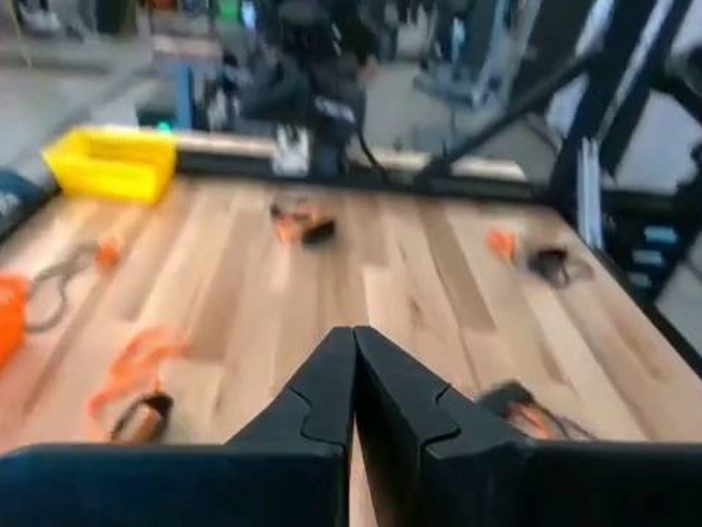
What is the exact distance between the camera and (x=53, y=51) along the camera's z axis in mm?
4519

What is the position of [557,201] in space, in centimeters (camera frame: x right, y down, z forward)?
(31.6, -9.6, 75.5)

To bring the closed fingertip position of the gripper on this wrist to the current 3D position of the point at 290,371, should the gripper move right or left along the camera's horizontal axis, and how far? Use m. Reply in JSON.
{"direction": "left", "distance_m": 0.055}

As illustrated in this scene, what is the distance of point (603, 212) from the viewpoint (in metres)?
0.697

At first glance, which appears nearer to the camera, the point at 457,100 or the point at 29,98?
the point at 457,100

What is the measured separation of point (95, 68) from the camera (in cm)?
435.5

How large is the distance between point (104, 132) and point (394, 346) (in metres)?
0.721

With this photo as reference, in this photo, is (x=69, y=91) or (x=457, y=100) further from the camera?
(x=69, y=91)

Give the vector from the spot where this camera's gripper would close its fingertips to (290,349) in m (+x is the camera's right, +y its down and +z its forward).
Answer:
(-0.058, 0.058, 0.321)

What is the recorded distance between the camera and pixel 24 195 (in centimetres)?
55.6

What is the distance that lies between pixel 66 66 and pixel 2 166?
92.10 inches

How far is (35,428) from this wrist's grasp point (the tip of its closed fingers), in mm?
330

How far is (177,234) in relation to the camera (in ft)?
1.859

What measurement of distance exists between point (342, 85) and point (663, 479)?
50.9 cm

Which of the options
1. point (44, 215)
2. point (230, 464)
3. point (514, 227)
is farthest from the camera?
point (514, 227)

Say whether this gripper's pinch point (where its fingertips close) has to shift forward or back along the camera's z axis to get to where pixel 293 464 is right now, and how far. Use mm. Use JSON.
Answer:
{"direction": "back", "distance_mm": 76}

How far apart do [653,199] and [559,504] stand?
887mm

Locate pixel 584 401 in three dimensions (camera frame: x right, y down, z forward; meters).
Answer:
(0.202, 0.121, 0.427)

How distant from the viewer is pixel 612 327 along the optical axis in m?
0.524

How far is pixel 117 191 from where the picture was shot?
0.608m

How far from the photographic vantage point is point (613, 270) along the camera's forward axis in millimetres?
628

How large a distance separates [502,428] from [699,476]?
28 mm

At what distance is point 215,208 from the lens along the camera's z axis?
0.631 meters

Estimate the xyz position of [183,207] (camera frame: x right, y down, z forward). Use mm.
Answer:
(-227, -76, 624)

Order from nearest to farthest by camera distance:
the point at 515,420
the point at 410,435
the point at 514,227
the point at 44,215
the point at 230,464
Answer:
the point at 230,464 < the point at 410,435 < the point at 515,420 < the point at 44,215 < the point at 514,227

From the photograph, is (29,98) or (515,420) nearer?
(515,420)

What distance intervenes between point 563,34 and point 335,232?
3.582 metres
